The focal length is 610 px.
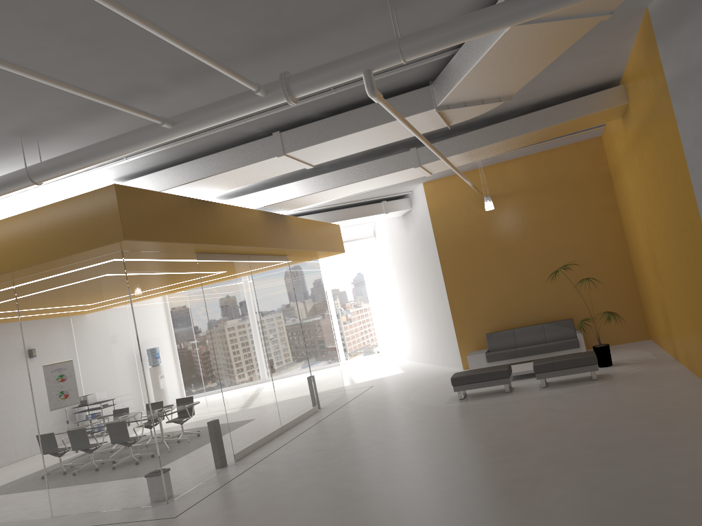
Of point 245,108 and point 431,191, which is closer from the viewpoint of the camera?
point 245,108

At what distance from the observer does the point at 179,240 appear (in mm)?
8313

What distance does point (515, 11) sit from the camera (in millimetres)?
4910

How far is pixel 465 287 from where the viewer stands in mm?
14136

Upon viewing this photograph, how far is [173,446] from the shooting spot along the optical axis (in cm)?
801

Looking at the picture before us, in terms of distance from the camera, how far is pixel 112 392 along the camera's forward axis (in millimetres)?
7926

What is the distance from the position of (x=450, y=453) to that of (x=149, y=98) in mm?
5276

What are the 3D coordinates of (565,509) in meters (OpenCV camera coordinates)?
(1.74, 2.00, 4.93)

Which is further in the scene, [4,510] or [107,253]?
[4,510]

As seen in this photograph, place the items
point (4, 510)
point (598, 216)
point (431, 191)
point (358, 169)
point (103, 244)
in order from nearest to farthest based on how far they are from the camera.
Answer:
point (103, 244), point (4, 510), point (358, 169), point (598, 216), point (431, 191)

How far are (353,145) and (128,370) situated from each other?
4189 mm

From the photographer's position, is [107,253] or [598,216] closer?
[107,253]

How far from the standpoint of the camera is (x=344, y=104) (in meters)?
7.74

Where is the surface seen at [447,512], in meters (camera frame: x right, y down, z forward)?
(0.86, 2.22, 5.41)

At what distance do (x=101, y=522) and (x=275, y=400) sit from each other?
3.92 m

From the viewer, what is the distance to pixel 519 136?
960cm

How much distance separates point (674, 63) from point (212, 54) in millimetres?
4732

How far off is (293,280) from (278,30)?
7.80m

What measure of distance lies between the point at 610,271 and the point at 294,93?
32.5 feet

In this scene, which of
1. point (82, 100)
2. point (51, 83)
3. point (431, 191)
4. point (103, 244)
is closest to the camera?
point (51, 83)

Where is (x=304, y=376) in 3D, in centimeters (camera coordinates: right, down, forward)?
(-94, 230, 1231)

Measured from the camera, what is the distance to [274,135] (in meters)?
8.02

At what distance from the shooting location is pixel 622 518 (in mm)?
4554
